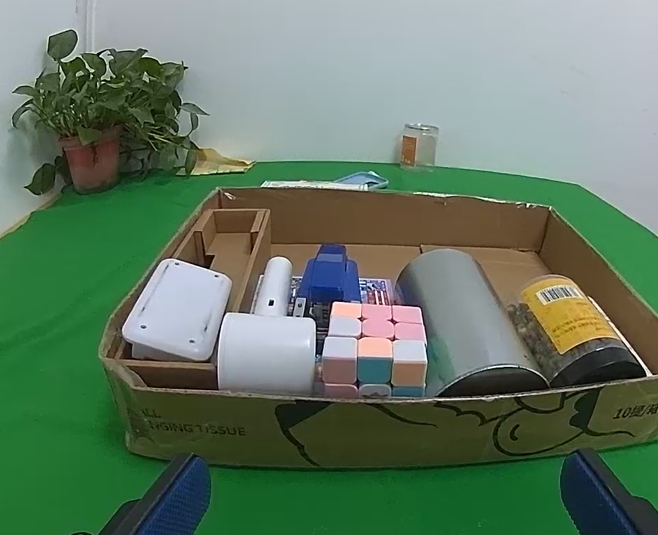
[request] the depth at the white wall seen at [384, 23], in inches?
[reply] 36.0 in
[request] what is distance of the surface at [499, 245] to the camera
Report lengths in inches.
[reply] 22.4 in
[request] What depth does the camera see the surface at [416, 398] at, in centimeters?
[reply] 23.4 cm
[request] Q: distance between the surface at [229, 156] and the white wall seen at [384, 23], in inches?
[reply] 20.3 in
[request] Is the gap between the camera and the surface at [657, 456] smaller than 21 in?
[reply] Yes
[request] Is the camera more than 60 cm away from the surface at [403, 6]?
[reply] Yes
